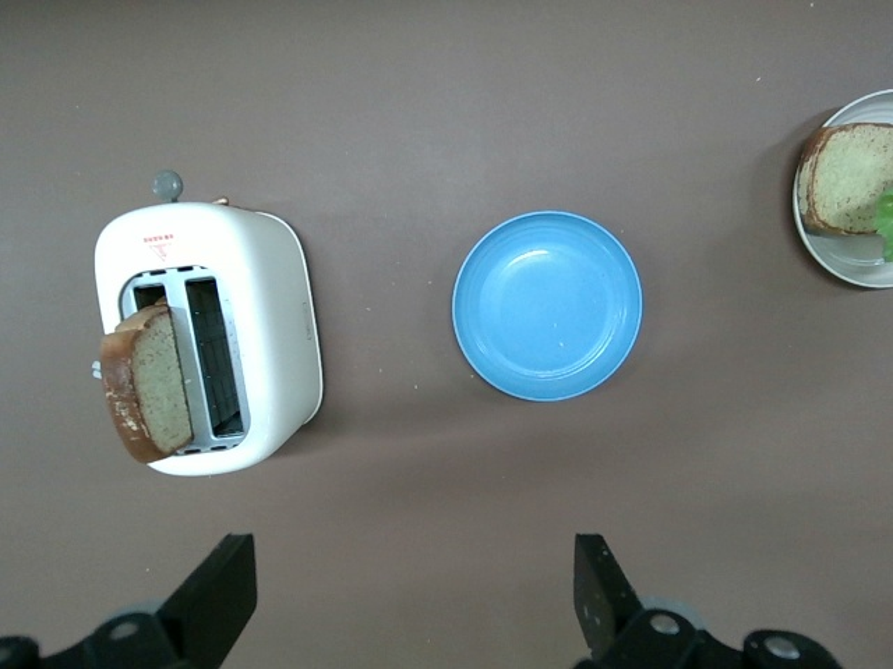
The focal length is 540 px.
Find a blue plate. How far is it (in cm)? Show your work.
Pixel: (547, 296)
Opposite edges: (452, 306), (641, 306)
Apparent size = 641 − 452 = 189 px
Physical size ≈ 19.8 cm
Depth = focal length × physical size / apparent size = 540 × 19.8 / 189 = 56.6 cm
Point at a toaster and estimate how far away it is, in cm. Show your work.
Pixel: (228, 265)
Opposite edges: (190, 203), (232, 470)
Apparent size = √((232 − 190)² + (470 − 203)²) = 270 px
Physical size ≈ 21.6 cm
Depth = focal length × physical size / apparent size = 540 × 21.6 / 270 = 43.2 cm
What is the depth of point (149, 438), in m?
0.372
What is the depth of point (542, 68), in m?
0.554
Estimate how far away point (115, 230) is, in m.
0.415
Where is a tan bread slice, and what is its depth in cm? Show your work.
Pixel: (137, 356)
Opposite edges: (130, 316), (158, 458)
Apparent size = √((158 − 130)² + (458 − 316)²) = 145 px
Physical size ≈ 10.4 cm
Depth = focal length × physical size / apparent size = 540 × 10.4 / 145 = 38.7 cm
